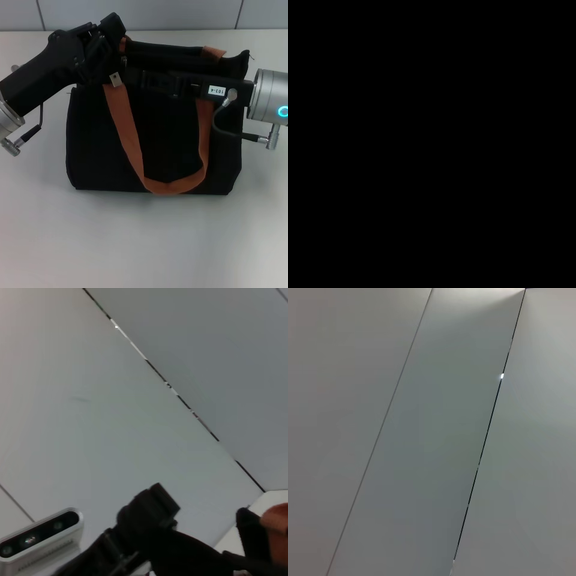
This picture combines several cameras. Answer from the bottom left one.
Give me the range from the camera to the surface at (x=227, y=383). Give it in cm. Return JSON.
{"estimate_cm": 64.6}
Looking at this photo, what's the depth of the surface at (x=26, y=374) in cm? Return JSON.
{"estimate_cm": 76.5}
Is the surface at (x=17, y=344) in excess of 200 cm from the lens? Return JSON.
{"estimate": false}
